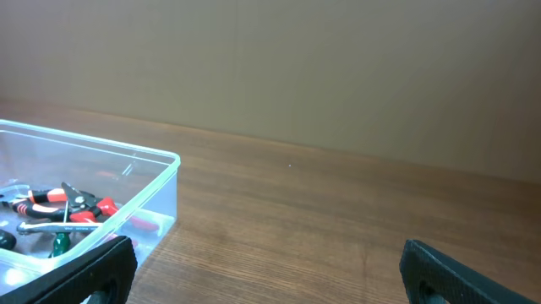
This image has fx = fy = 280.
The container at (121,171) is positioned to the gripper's left.
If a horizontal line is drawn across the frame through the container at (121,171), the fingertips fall below it.
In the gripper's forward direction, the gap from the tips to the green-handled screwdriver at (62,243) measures 15.9 cm.
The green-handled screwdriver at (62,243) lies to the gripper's left.
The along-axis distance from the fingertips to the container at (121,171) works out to 25.4 cm.
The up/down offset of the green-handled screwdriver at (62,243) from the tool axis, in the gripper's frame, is 14.9 cm down.
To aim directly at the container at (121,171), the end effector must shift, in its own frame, down.
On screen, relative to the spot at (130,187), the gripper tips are lower.
